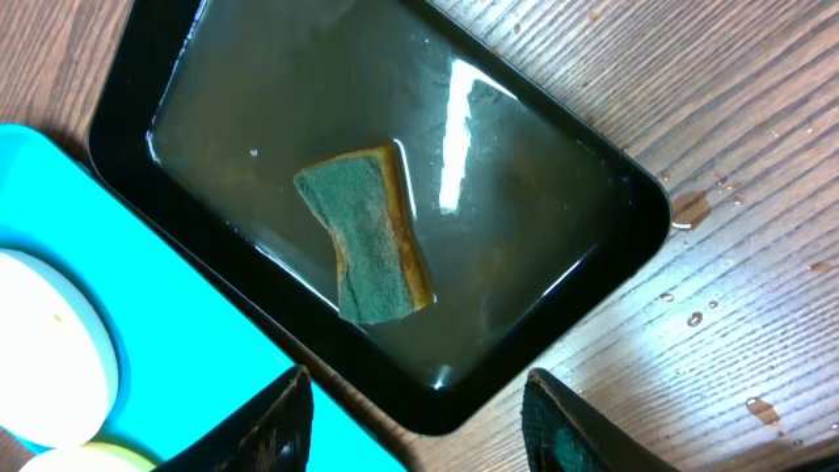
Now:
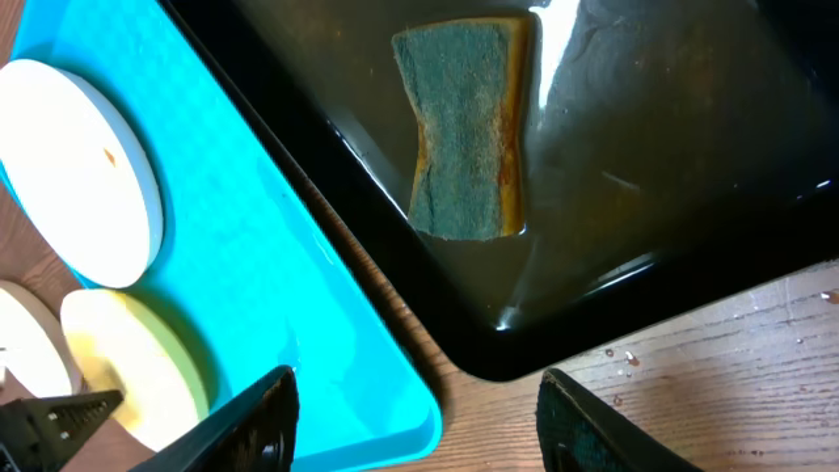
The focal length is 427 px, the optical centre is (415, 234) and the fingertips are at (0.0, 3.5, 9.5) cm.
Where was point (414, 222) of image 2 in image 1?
[344, 315]
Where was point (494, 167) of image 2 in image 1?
[396, 257]
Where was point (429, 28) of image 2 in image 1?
[319, 166]
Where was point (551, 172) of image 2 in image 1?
[440, 249]
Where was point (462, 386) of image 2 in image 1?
[426, 449]
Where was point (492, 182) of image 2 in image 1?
[396, 270]
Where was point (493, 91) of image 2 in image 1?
[379, 202]
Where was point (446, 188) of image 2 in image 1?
[362, 282]
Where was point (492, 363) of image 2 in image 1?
[440, 419]
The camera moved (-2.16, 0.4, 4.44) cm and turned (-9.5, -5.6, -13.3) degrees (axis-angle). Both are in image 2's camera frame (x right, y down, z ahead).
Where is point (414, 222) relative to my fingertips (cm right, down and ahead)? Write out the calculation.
Match in image 1: (344, 315)
Lens distortion: small
With the camera's turn undone = (344, 315) rotated by (9.5, 5.6, 13.3) degrees = (379, 230)
Disparity in x = 379 - 414 = -35 px
Pixels from centre = 379 - 415 = -36 px
Depth = (focal length * move right - pixels from centre * move ahead) / disparity = (427 * (-2.16) - (-36) * 4.44) / (-35) = (-922.32 - (-159.84)) / (-35) = -762.48 / (-35) = 21.8 cm
Right of the camera = (x - centre x) * depth / focal length = (414 - 415) * 21.8 / 427 = -0.1 cm
Down from the camera = (y - centre y) * depth / focal length = (222 - 234) * 21.8 / 427 = -0.6 cm
From the fingertips = (right, down, depth) - fingertips = (-0.1, -0.6, 21.8) - (0.0, 3.5, 9.5) = (-0.1, -4.1, 12.3) cm
Between the fingers? no
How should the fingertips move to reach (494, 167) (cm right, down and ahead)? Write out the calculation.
Match in image 1: (396, 257)
Lens distortion: small
With the camera's turn undone = (396, 257) rotated by (9.5, 5.6, 13.3) degrees = (441, 186)
Disparity in x = 441 - 494 = -53 px
Pixels from centre = 441 - 415 = 26 px
Depth = (focal length * move right - pixels from centre * move ahead) / disparity = (427 * (-2.16) - 26 * 4.44) / (-53) = (-922.32 - 115.44) / (-53) = -1037.76 / (-53) = 19.6 cm
Right of the camera = (x - centre x) * depth / focal length = (494 - 415) * 19.6 / 427 = 3.6 cm
Down from the camera = (y - centre y) * depth / focal length = (167 - 234) * 19.6 / 427 = -3.1 cm
From the fingertips = (right, down, depth) - fingertips = (3.6, -3.1, 19.6) - (0.0, 3.5, 9.5) = (3.6, -6.6, 10.1) cm
Between the fingers? no
